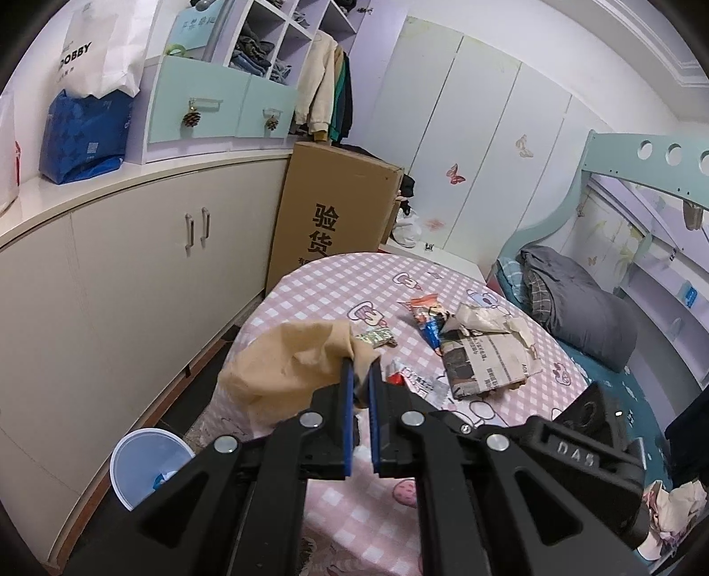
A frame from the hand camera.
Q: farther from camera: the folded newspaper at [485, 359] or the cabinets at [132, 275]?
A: cabinets
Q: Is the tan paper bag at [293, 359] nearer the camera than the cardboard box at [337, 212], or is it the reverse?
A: tan paper bag
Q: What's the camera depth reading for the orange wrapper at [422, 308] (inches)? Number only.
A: 13.9
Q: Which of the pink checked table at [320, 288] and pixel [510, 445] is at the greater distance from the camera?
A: pink checked table at [320, 288]
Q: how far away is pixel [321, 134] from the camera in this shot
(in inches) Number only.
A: 45.2
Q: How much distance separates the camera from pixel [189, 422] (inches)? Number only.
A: 29.4
